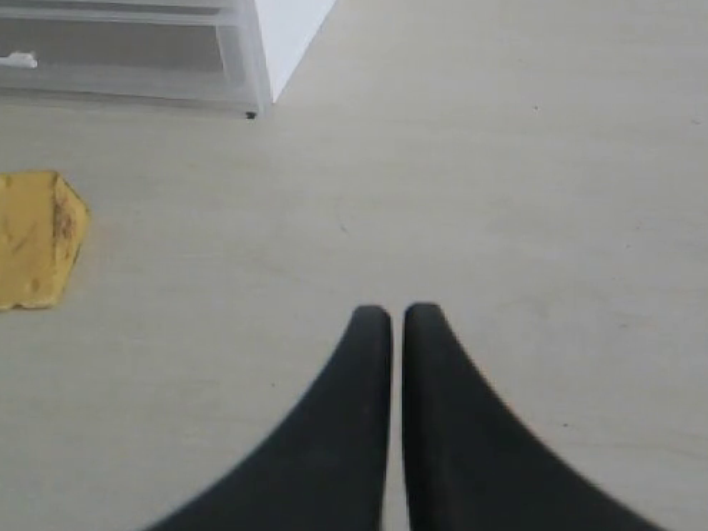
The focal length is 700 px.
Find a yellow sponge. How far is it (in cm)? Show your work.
Position in the image: (33, 239)
Edge pixels: (39, 171), (39, 308)
Apparent span = 308 − 171 = 137 px
Actual span ≈ 7.2 cm
Distance = focal length × actual span / apparent span = 700 × 7.2 / 137 = 36.8 cm
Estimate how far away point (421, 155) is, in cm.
45.0
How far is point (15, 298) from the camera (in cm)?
35.9
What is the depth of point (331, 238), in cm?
39.2
